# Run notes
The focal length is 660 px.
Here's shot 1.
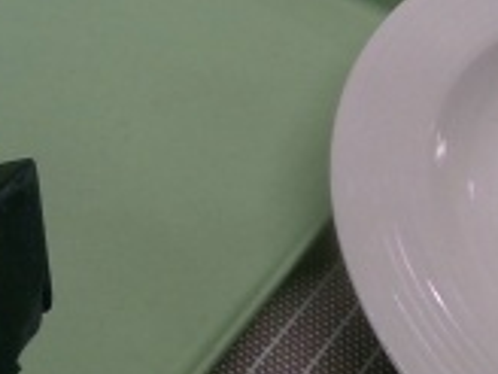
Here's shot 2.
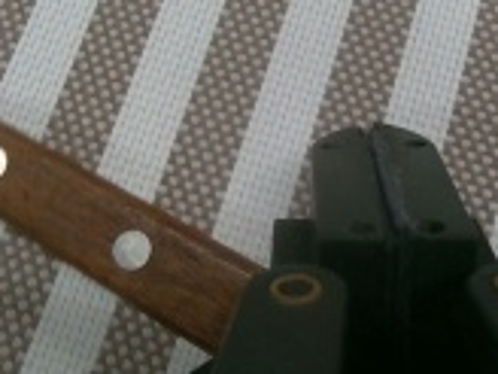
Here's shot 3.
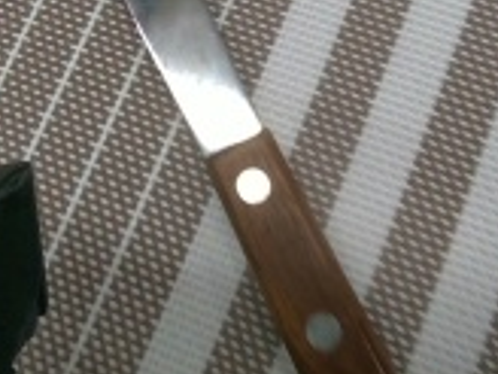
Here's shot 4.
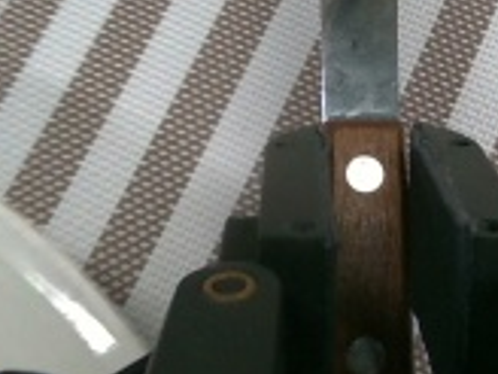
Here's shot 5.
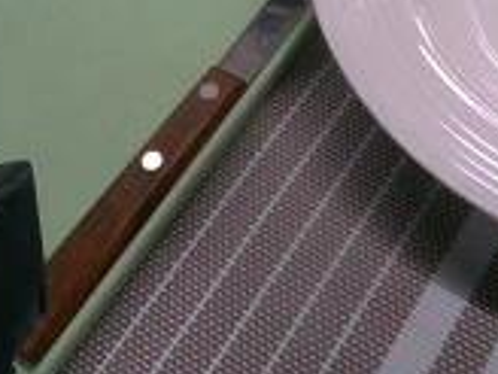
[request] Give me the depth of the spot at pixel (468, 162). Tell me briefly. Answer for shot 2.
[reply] Looks like 4.4 in.
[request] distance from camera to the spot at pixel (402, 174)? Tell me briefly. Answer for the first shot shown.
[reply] Approximately 7.6 in.
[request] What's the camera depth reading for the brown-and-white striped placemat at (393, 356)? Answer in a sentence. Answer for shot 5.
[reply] It's 6.9 in away.
